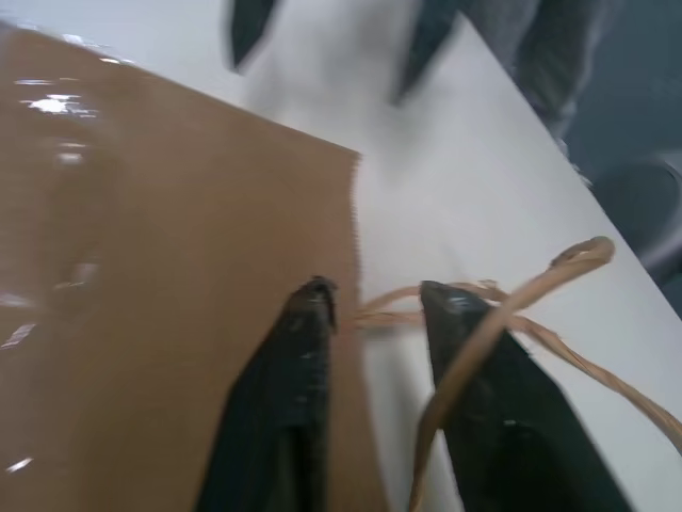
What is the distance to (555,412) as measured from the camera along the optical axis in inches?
2.38

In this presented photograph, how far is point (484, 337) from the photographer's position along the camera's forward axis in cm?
6.8

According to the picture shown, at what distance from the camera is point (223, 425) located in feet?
0.208

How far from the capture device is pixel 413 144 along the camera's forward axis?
0.204 meters

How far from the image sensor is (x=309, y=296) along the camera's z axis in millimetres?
89

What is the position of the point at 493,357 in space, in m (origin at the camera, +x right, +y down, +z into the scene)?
(0.024, 0.016, 0.066)

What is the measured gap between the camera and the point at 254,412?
6.2 centimetres

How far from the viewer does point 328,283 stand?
0.316ft

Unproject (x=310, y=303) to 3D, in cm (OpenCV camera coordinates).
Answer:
(-0.6, 0.9, 8.5)

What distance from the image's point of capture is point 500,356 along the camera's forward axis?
0.217ft

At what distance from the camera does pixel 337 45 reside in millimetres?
243
